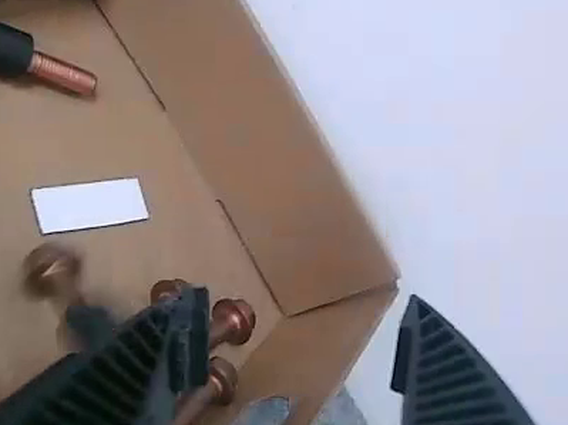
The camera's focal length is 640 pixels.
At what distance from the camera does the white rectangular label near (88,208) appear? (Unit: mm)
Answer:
Approx. 248 millimeters
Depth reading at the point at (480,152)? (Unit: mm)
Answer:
Approx. 267 millimeters
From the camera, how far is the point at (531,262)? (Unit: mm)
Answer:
Approx. 277 millimeters
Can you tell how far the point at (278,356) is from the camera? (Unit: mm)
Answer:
Approx. 275 millimeters
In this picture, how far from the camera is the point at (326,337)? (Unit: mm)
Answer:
Approx. 269 millimeters
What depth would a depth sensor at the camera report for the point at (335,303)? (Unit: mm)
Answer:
Approx. 295 millimeters
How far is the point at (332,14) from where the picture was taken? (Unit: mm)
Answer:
Approx. 269 millimeters
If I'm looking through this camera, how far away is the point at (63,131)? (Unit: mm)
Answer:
Approx. 250 millimeters
